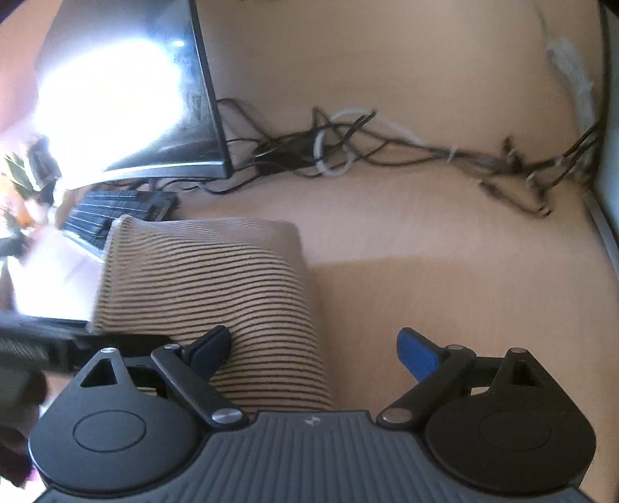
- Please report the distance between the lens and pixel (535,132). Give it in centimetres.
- Around 28.4 cm.
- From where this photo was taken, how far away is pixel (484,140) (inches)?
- It's 13.3 in away.
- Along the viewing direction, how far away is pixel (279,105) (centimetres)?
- Roughly 42.2 cm from the viewpoint.
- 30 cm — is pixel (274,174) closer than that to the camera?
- no
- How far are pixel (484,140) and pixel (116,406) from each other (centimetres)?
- About 46.2 cm.
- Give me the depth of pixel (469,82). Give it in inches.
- Maybe 11.4 in.
